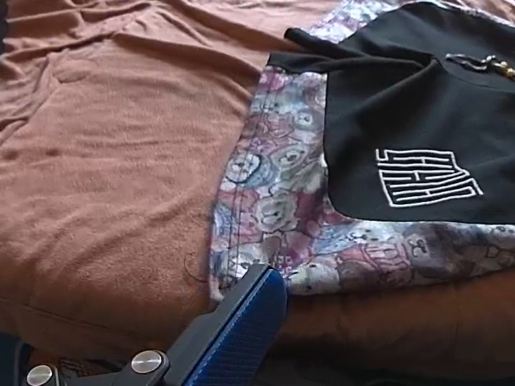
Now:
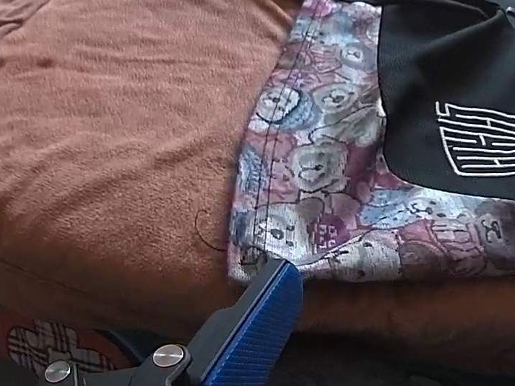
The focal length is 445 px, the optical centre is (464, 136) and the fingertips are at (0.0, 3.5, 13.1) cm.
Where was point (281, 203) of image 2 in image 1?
[248, 243]
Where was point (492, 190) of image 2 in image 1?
[422, 215]
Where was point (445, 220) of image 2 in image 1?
[377, 242]
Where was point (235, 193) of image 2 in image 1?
[212, 238]
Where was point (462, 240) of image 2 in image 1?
[391, 257]
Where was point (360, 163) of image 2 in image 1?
[308, 206]
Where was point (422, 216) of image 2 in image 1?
[358, 241]
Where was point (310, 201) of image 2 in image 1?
[271, 239]
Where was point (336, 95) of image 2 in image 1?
[290, 155]
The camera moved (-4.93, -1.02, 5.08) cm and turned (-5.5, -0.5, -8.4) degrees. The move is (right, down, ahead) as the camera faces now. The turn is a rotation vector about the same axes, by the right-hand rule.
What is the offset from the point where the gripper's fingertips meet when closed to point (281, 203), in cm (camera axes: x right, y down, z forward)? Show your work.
Match in image 1: (248, 243)
Lens distortion: too large to triangulate
Depth ≈ 20.1 cm
Right of the camera ≈ -8.9 cm
Down from the camera ≈ 3.3 cm
Offset = (right, down, depth) − fingertips = (-8.9, 3.3, 20.1) − (0.0, 3.5, 13.1) = (-8.9, -0.2, 7.0) cm
Between the fingers? no
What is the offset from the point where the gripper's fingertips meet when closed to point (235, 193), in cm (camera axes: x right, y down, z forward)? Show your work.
Match in image 1: (212, 238)
Lens distortion: too large to triangulate
Depth ≈ 19.1 cm
Right of the camera ≈ -10.9 cm
Down from the camera ≈ 2.7 cm
Offset = (right, down, depth) − fingertips = (-10.9, 2.7, 19.1) − (0.0, 3.5, 13.1) = (-10.9, -0.8, 6.0) cm
Between the fingers? no
